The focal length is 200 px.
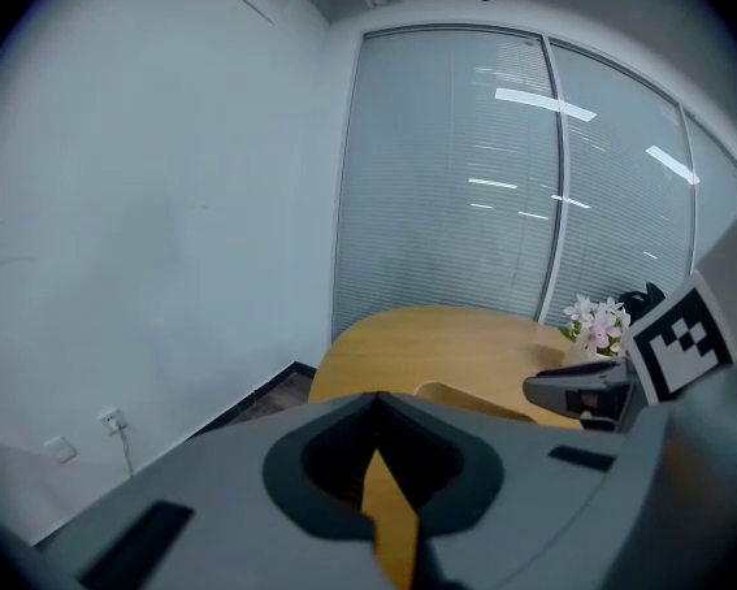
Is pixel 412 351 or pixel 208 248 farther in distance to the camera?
pixel 208 248

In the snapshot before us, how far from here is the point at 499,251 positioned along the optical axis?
0.75m

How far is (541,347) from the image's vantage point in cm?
45.4

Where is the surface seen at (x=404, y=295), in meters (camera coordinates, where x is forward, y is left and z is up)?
(0.940, -0.177, -0.003)

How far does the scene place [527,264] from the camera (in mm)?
714

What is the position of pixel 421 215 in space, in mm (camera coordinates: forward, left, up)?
(834, -239, 363)

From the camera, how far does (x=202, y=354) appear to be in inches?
25.85

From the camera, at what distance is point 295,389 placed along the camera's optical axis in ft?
3.82

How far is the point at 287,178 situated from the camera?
0.88 meters

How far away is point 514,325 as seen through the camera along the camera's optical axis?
61.2 centimetres

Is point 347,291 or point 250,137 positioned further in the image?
point 347,291

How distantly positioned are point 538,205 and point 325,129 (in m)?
1.09

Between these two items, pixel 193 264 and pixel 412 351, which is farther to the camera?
pixel 193 264

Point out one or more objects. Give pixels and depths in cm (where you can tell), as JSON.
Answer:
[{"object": "table", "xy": [450, 337], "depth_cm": 48.9}, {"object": "container", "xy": [464, 395]}]

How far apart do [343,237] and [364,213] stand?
160mm

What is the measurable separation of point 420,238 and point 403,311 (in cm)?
39.2

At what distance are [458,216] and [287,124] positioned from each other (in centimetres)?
94.0

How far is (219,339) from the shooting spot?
28.59 inches
